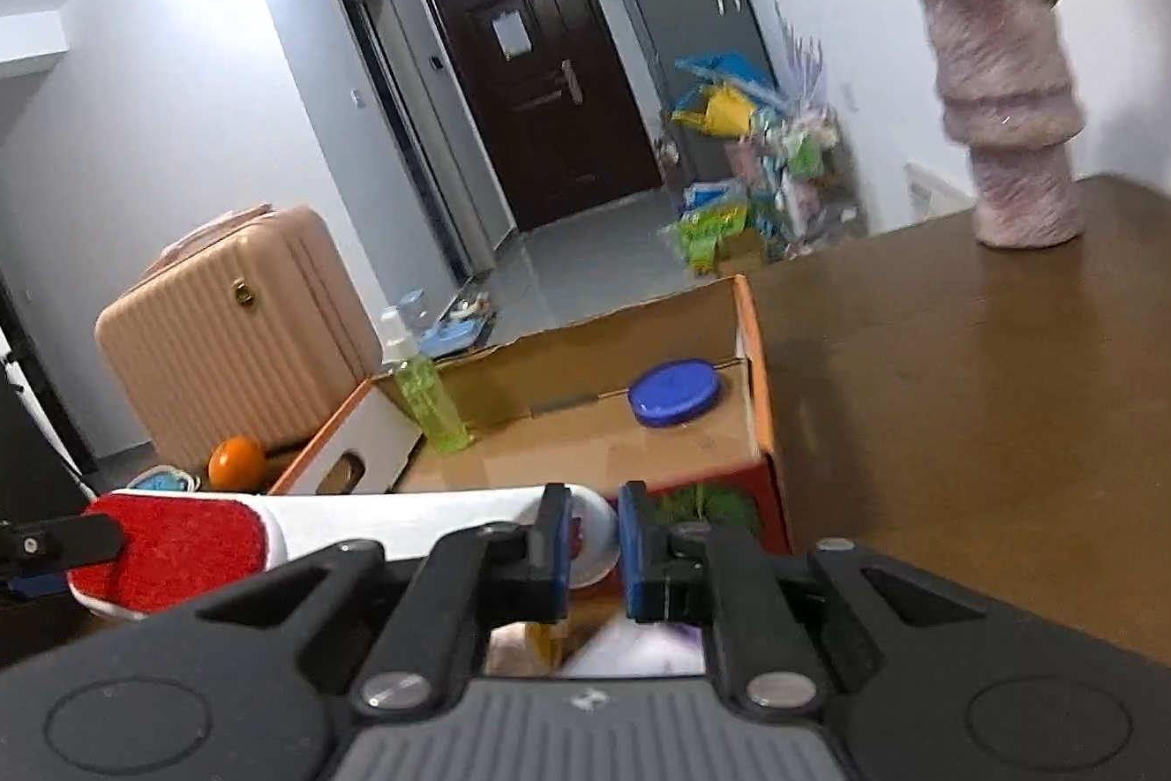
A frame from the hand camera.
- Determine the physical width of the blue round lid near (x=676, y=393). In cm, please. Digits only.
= 6.5
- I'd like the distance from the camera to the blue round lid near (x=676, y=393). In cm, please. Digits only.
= 45.6
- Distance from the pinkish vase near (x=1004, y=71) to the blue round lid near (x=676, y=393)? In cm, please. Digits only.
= 36.5
